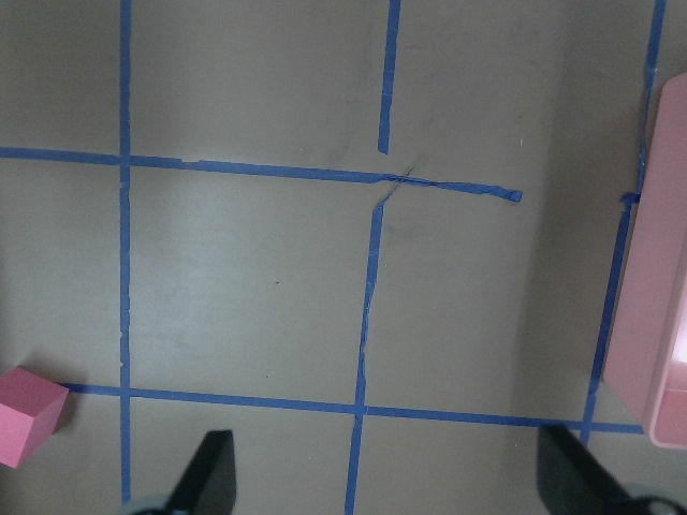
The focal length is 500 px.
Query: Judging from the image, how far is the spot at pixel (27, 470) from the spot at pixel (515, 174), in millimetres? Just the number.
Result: 599
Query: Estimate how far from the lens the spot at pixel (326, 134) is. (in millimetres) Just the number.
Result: 469
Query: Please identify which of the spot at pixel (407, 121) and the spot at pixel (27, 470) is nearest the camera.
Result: spot at pixel (407, 121)
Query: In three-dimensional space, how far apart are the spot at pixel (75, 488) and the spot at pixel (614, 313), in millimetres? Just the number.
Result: 600
